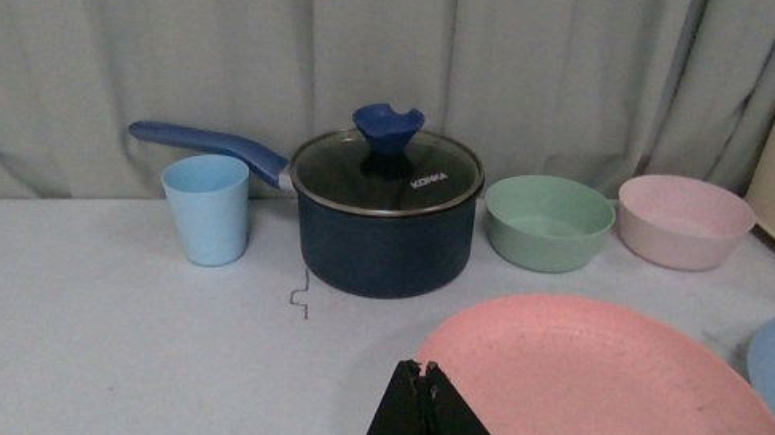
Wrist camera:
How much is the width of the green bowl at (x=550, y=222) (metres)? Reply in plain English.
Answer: Close to 0.115 m.
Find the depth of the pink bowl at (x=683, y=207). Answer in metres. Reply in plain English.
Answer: The pink bowl at (x=683, y=207) sits about 0.646 m away.
